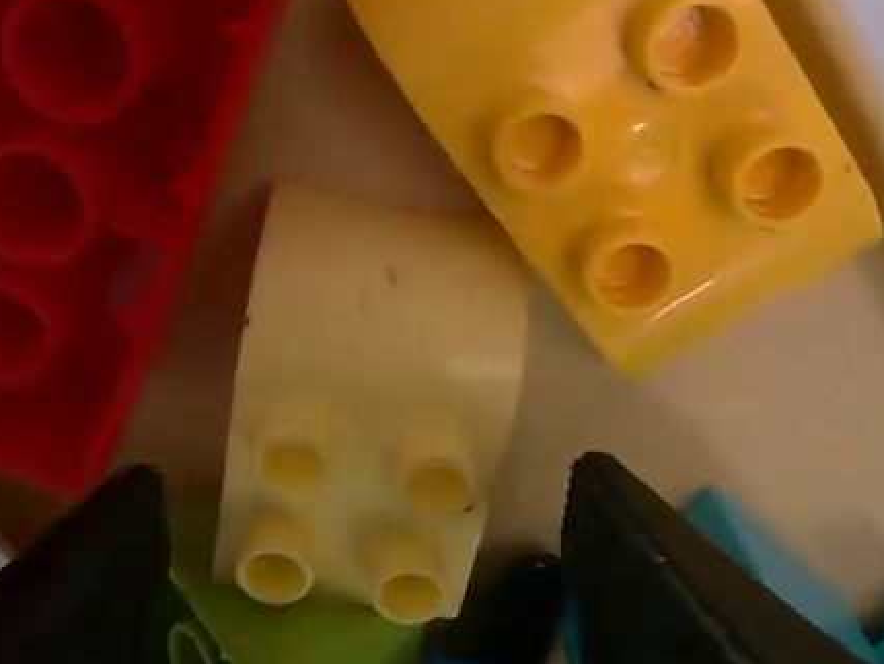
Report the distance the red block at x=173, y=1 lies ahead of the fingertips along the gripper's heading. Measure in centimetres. Around 0.8 centimetres to go.
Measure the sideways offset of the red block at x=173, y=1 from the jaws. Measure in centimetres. My estimate is 1.9 centimetres to the left.
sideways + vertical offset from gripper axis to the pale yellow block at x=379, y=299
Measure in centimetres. Shift 0.1 centimetres to the right and 2.4 centimetres up.
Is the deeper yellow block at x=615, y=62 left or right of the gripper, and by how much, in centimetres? Approximately 2.3 centimetres to the right.
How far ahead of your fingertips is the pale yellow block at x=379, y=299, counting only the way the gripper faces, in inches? About 0.3 inches, forward only.
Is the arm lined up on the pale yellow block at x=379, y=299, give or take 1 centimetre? no
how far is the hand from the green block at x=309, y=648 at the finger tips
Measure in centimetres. Something like 2.2 centimetres.
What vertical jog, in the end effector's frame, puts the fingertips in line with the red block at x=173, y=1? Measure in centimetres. In the tool frame, the vertical correction needed to align with the red block at x=173, y=1 is 5.7 centimetres up.
